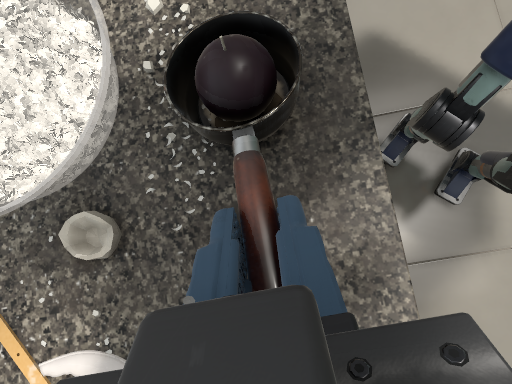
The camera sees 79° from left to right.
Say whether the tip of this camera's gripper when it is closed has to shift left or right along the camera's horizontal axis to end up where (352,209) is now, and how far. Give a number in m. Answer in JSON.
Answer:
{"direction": "right", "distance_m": 0.061}

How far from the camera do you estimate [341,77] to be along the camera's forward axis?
0.716 ft

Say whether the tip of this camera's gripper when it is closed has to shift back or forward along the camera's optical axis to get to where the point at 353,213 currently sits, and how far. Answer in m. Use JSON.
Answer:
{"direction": "forward", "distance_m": 0.049}

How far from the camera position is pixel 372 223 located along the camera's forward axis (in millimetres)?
204

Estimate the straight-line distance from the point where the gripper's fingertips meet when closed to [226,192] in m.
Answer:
0.07

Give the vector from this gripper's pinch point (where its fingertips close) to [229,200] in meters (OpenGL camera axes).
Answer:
(-0.021, 0.011, -0.059)

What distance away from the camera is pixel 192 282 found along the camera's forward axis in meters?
0.11

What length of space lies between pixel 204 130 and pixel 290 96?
52 millimetres

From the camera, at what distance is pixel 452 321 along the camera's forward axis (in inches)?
2.55

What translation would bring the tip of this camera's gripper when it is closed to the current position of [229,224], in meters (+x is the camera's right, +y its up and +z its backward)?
(-0.014, 0.003, 0.019)

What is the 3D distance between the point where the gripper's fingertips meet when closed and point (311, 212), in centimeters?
6.3

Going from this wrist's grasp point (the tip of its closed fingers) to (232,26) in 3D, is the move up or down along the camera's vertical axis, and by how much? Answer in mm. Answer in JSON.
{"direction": "up", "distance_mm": 124}

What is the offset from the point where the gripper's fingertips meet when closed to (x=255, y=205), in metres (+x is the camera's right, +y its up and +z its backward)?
(-0.003, 0.010, 0.010)

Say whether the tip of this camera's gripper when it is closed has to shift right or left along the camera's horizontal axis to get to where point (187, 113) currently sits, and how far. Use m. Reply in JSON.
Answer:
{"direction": "left", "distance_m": 0.048}

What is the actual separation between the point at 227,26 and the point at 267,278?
16.1 cm

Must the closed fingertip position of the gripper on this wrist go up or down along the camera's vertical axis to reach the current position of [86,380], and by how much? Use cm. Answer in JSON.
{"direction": "down", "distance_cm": 2.7}

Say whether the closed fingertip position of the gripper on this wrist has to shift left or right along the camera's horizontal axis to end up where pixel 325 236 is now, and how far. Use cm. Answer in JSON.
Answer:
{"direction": "right", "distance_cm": 4.3}

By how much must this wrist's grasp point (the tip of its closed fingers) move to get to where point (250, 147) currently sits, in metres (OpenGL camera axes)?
(-0.005, 0.040, -0.003)

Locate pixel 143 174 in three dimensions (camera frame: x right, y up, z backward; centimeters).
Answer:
(-8.1, 1.3, -22.5)
